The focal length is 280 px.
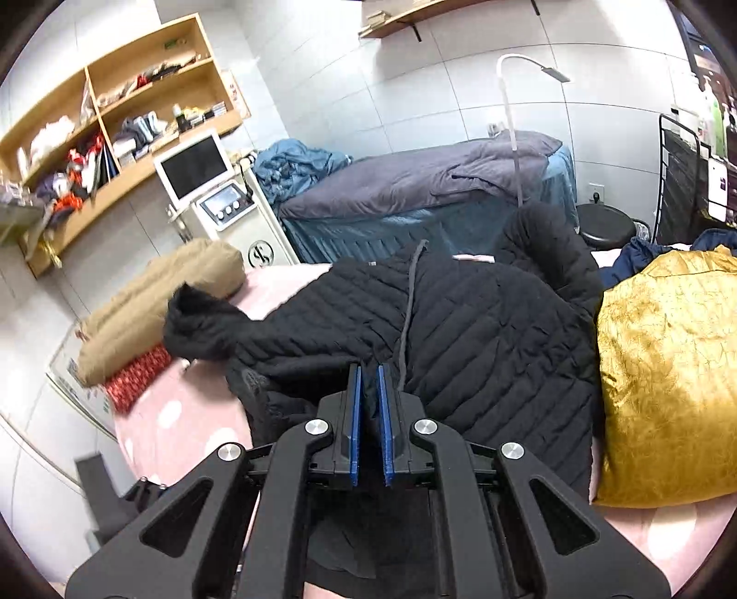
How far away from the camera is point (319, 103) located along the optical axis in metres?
1.89

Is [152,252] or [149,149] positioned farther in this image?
[152,252]

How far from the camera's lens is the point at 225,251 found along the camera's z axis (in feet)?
2.35

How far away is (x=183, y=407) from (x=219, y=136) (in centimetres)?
150.8

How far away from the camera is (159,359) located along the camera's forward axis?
0.62 metres

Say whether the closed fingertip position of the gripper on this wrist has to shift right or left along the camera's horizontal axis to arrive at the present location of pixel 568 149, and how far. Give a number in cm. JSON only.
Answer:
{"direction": "right", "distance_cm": 95.3}

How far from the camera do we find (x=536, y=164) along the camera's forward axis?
2.348 ft

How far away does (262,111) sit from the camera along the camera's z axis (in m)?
2.22

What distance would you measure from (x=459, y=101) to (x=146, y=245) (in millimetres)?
2004

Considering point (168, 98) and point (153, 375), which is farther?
point (168, 98)

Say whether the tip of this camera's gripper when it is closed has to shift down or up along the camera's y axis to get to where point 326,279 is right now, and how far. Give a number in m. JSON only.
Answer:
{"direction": "up", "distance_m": 0.073}

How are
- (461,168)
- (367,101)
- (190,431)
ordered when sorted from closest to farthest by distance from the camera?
(190,431)
(461,168)
(367,101)

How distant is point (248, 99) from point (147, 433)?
9.392 ft

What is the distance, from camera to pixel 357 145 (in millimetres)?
1973

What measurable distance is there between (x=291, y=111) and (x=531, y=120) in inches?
81.88

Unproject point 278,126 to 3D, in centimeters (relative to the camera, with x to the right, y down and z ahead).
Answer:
(-88.1, -175.5, 237.7)

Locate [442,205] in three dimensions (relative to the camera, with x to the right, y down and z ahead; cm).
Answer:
(27.4, -34.2, 95.5)

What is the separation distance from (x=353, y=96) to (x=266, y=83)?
1.21 metres

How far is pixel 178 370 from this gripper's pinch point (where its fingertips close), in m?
0.71

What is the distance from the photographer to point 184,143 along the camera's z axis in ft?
3.51

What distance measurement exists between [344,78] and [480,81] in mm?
1019

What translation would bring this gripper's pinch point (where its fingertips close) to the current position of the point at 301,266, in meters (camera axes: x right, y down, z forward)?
(-0.190, -0.139, 0.689)

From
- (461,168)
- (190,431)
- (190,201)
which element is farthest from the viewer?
(190,201)

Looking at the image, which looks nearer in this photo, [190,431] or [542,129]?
[190,431]

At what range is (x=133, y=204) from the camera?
1.18 metres

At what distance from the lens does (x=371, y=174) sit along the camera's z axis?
1435mm

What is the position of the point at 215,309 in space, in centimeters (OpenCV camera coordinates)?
(-28.2, 1.7, 47.9)
